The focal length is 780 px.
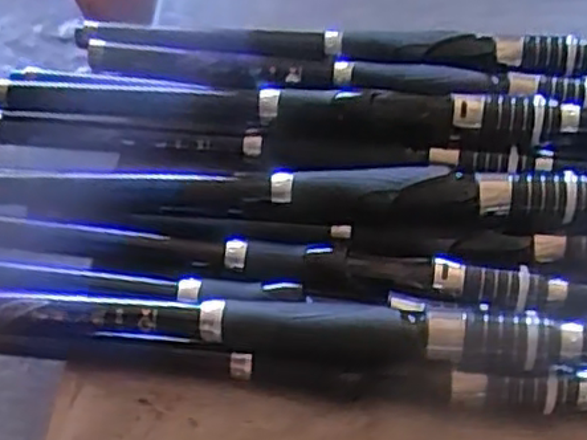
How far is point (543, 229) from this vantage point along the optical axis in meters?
0.433

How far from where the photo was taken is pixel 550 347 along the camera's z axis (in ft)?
1.211

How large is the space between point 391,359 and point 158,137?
0.213 metres

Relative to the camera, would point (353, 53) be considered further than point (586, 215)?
Yes

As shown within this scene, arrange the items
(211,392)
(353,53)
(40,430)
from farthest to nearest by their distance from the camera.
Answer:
(40,430)
(353,53)
(211,392)

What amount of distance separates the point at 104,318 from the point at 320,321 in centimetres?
11.2

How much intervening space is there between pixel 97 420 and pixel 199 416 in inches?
2.09

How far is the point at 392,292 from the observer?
417 millimetres

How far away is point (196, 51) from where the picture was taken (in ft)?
1.799

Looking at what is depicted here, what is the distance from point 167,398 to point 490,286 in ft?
0.609

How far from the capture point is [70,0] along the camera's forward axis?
1.733m

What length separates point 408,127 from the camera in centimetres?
47.3

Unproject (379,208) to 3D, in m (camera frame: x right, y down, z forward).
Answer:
(0.049, -0.006, 0.437)

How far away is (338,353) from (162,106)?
211 mm

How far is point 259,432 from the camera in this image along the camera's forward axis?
39.8 centimetres

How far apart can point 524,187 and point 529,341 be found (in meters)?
0.097

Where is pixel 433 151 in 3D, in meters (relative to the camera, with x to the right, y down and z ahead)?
(0.086, -0.040, 0.475)

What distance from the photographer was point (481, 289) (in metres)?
0.419

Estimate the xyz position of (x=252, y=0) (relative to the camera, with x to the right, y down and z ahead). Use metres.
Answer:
(-0.028, -0.154, 0.579)

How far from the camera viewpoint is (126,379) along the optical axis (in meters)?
0.420

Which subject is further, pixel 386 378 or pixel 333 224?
pixel 333 224

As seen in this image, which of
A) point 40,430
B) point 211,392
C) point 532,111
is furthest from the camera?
point 40,430

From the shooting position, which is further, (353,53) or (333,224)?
(353,53)
